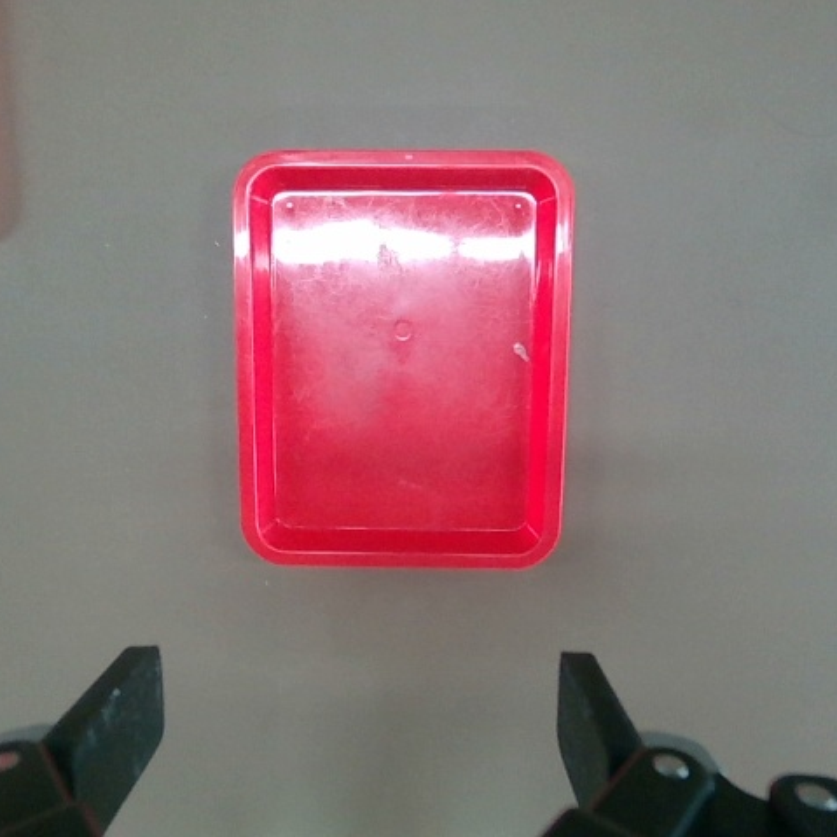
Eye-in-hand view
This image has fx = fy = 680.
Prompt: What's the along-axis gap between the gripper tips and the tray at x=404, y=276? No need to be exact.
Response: 41 centimeters

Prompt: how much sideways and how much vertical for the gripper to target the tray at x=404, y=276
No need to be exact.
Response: right by 1 centimeter / up by 13 centimeters

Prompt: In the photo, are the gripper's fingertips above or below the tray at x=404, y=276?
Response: below

